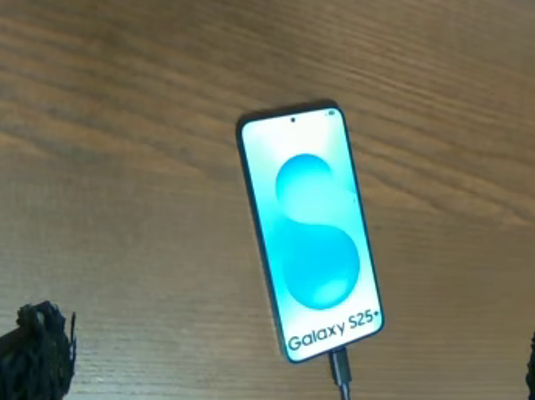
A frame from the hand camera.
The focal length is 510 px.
(1) lateral delta fingertips to the phone at (293, 143)
Report lengths in meters.
Solution: That's 0.004 m left.
(2) Along the direction of approach, how far does the phone at (293, 143) lie ahead of the tips? Report lengths in meters.
Solution: The phone at (293, 143) is 0.228 m ahead.
